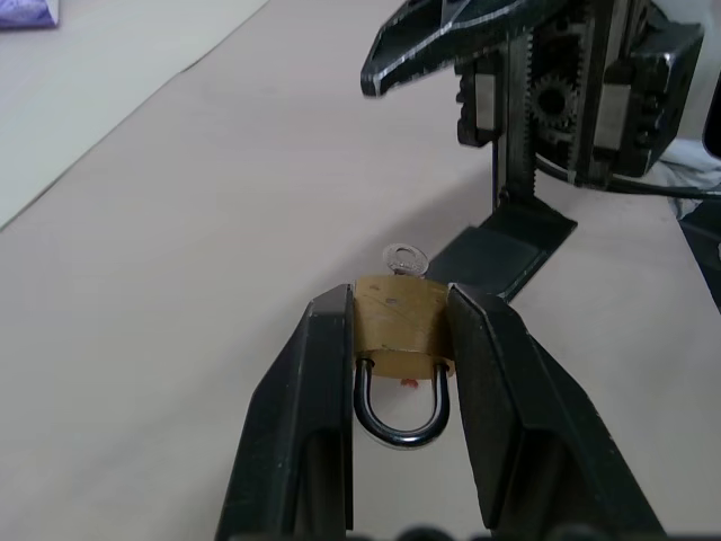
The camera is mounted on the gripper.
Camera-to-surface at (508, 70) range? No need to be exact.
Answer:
Approximately 5 inches.
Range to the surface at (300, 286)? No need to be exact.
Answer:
Looks like 8 inches.
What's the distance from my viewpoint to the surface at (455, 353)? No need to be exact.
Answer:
Estimated at 4 inches.
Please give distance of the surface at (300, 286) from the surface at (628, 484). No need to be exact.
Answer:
My estimate is 7 inches.
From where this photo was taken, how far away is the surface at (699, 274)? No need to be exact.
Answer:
The camera is 10 inches from the surface at (699, 274).
